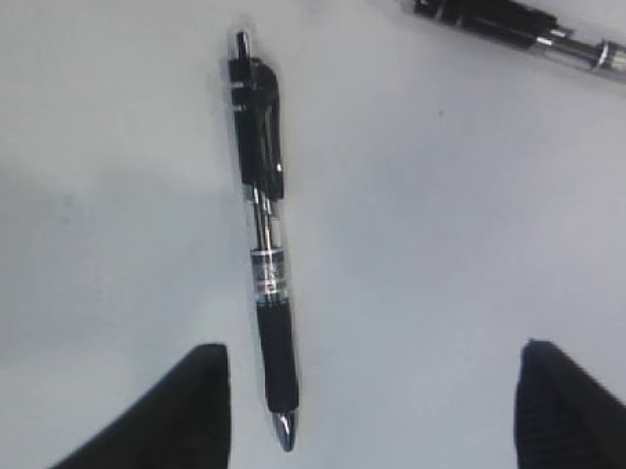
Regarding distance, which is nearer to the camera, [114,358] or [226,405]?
[226,405]

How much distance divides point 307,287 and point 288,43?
0.283ft

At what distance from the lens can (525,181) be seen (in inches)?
9.49

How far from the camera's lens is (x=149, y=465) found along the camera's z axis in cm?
8.3

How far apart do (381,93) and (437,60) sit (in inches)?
0.91

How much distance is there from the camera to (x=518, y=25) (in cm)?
22.7

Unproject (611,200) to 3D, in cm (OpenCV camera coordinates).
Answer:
(10.8, -1.2, 24.2)

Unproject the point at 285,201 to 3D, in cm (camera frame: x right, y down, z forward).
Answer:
(-1.0, -1.2, 24.2)

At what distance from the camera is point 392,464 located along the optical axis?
10.06 inches

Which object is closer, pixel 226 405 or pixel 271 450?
pixel 226 405

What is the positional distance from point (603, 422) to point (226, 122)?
177mm

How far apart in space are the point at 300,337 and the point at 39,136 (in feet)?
0.371

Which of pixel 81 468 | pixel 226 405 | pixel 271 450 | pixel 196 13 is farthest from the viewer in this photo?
pixel 271 450

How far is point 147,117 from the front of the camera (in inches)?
9.38

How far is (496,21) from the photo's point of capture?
226 mm

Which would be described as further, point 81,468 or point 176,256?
point 176,256

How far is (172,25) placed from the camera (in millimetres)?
234

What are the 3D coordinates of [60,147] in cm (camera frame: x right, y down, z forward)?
(-8.6, -3.0, 24.0)

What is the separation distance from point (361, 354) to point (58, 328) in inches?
4.20

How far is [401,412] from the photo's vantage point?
0.253m

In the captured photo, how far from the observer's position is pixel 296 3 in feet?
0.765

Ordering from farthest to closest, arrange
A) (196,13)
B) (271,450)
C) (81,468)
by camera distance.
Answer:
(271,450), (196,13), (81,468)

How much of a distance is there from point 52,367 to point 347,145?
13.0 centimetres
